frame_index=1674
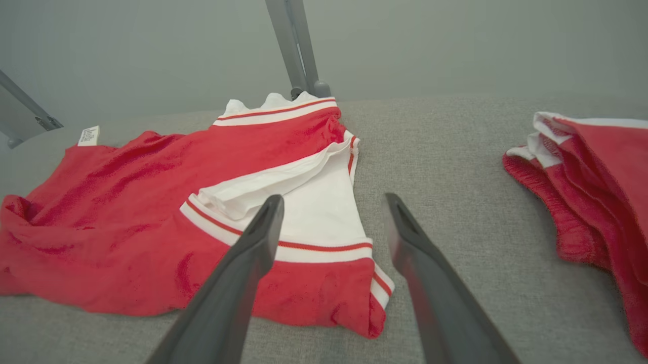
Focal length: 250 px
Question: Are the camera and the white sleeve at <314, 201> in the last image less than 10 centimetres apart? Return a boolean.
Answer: false

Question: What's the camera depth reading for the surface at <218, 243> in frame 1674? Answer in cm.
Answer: about 19.4 centimetres

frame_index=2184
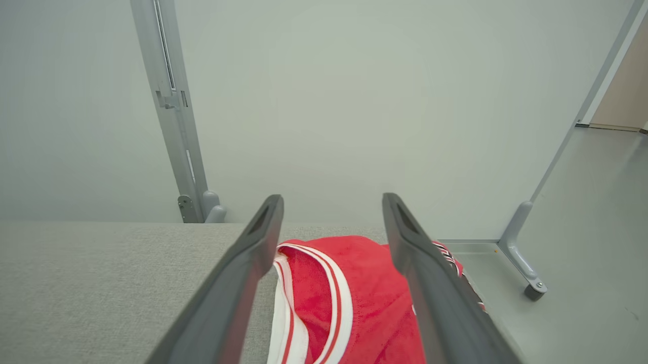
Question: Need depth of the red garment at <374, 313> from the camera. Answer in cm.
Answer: about 20.7 centimetres

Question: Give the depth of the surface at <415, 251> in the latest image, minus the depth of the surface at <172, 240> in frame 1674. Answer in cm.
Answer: -12.0 centimetres

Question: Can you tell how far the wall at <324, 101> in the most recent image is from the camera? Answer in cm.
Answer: about 51.8 centimetres

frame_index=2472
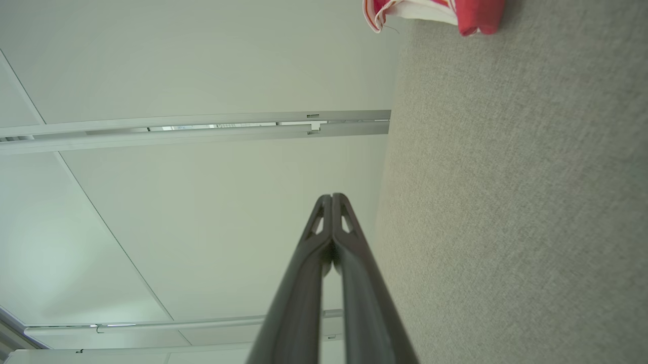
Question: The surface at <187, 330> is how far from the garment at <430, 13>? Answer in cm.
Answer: about 146.5 centimetres

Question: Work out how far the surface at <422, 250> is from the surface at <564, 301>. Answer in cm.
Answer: about 15.8 centimetres

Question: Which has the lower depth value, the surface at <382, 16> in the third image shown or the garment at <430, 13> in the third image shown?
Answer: the garment at <430, 13> in the third image shown

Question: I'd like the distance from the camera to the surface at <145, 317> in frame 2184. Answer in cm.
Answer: about 22.9 centimetres

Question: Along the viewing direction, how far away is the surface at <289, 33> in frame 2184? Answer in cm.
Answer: about 44.9 centimetres

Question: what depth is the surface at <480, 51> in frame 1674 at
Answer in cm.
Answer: about 46.6 centimetres

